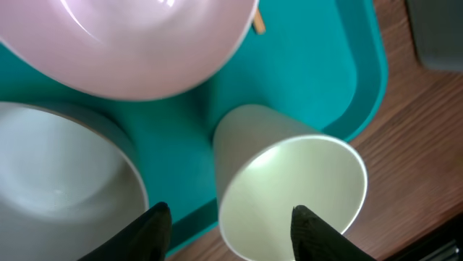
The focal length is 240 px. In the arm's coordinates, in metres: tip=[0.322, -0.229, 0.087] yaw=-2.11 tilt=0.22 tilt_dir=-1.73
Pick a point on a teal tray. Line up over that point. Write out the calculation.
Teal tray: at (307, 69)
Where the gripper would land: (225, 198)
Gap right in the image ≈ 0.077 m
Gap up in the image ≈ 0.045 m
Image right, in the arm's axes = (cos(yaw), sin(yaw)) = (cos(-2.11), sin(-2.11)) = (-0.513, -0.858)
Image up, in the arm's axes = (-sin(yaw), cos(yaw)) = (0.858, -0.513)
Move = gap right × image right + gap up × image up = 0.077 × (-0.513, -0.858) + 0.045 × (0.858, -0.513) = (-0.001, -0.089) m
New position = tip + move = (0.322, -0.229) + (-0.001, -0.089) = (0.321, -0.318) m
Distance to move = √((-0.001)² + (-0.089)²) = 0.089 m
Lined up already (within 0.02 m)? 0.089 ≥ 0.02, so no
